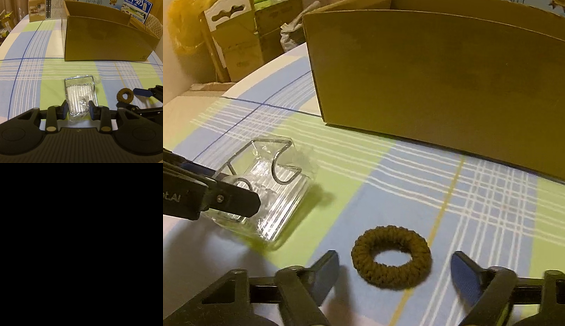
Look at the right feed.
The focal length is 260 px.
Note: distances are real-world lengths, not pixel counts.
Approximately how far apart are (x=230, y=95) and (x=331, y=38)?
0.279 m

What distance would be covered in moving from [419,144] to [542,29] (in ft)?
0.844

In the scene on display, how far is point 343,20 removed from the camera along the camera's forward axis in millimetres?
198

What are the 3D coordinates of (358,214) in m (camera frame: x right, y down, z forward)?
(-0.004, 0.039, 0.196)

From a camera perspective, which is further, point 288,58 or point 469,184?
point 288,58

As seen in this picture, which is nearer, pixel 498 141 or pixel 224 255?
pixel 224 255

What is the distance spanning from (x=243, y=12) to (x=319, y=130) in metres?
1.415

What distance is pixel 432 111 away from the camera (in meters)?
0.221

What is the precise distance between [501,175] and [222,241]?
0.807 ft

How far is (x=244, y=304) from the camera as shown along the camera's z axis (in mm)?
63

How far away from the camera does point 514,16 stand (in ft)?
0.927

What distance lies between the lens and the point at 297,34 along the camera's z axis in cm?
103.9

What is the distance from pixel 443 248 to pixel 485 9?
328mm

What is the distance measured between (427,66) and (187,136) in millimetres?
339

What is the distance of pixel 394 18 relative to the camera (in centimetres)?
17.9

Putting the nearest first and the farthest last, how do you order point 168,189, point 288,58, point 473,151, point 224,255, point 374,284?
point 168,189
point 374,284
point 224,255
point 473,151
point 288,58

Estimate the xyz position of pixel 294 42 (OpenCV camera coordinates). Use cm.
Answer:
(-31.3, -53.1, 104.3)

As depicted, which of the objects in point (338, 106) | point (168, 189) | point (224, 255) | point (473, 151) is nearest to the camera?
point (168, 189)

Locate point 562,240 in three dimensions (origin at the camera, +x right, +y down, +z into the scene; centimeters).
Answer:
(15.2, 5.6, 15.3)

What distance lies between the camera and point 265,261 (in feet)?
0.563

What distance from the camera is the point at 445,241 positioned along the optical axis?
0.171 metres

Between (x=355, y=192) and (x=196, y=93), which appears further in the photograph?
(x=196, y=93)

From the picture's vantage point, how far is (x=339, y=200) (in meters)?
0.210
